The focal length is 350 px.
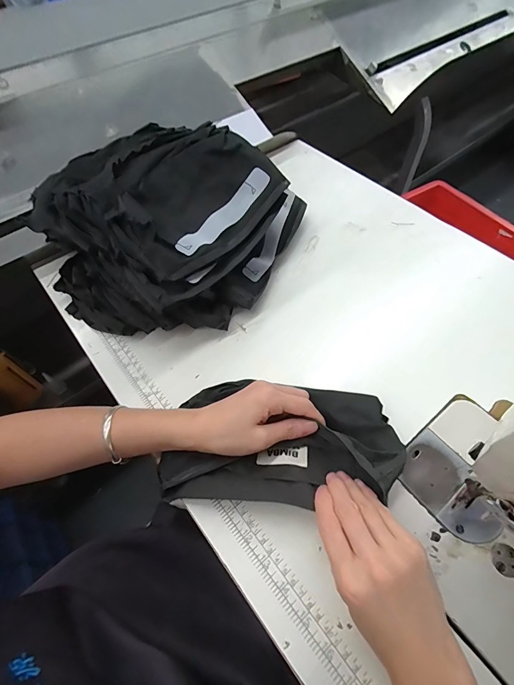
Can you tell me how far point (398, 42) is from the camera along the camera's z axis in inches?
41.32

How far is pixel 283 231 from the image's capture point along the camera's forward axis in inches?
19.39

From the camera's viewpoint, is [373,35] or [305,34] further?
[373,35]

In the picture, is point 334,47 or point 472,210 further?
point 472,210

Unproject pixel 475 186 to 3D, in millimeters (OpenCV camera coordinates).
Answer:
(1142, -818, 1820)

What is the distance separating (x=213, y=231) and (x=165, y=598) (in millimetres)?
421

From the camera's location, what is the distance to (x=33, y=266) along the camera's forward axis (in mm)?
503

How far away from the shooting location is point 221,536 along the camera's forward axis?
12.14 inches

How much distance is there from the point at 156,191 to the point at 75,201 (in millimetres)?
93

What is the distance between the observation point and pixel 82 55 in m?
0.800

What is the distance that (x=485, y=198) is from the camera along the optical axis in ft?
5.963

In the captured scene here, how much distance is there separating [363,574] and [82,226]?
42.1 centimetres

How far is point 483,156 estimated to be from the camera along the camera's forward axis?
6.089 feet

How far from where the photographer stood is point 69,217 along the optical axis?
394 millimetres

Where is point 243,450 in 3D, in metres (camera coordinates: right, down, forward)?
(-0.012, 0.097, 0.311)

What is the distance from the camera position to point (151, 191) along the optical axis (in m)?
0.426

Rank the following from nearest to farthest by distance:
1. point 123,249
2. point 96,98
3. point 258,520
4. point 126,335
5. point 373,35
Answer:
point 258,520 → point 123,249 → point 126,335 → point 96,98 → point 373,35

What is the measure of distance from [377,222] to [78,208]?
42.1cm

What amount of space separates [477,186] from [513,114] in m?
0.419

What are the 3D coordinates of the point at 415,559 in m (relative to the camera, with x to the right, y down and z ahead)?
(0.107, 0.146, 0.235)

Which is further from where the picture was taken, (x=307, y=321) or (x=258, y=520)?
(x=307, y=321)

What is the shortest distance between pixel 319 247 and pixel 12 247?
1.792 ft

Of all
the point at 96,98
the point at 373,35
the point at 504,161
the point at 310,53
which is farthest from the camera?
the point at 504,161
